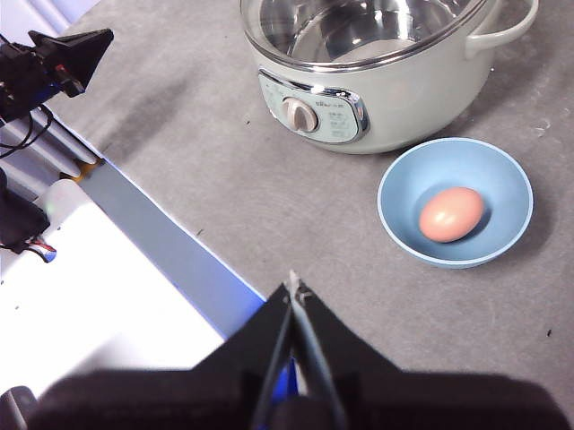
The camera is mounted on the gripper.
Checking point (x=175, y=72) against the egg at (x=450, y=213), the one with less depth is the egg at (x=450, y=213).
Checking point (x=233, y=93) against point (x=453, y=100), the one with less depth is point (x=453, y=100).
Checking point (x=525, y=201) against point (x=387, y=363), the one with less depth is point (x=387, y=363).
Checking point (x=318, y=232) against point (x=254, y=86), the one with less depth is point (x=318, y=232).
